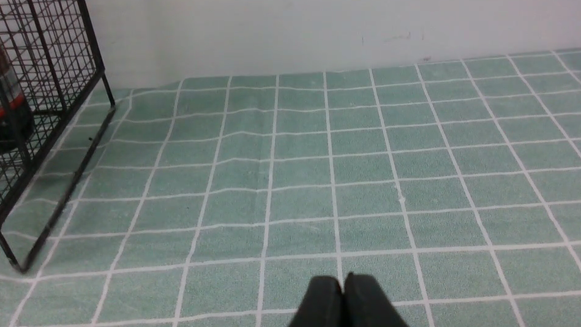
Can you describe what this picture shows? A green surface marked with a grid of pale lines, with a black wire mesh structure at the left, a pale wall behind and dark gripper tips at the bottom edge.
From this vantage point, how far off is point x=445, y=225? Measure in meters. 0.364
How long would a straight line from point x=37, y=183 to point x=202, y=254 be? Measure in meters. 0.164
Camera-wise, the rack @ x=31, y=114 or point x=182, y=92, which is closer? rack @ x=31, y=114
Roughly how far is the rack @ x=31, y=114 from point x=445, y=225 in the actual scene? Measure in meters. 0.317
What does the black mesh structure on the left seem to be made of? Black wire, probably metal
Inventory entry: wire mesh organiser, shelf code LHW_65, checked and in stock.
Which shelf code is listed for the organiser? LHW_65
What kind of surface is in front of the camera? It is a flat green surface with a grid of whitish lines, like tiles.
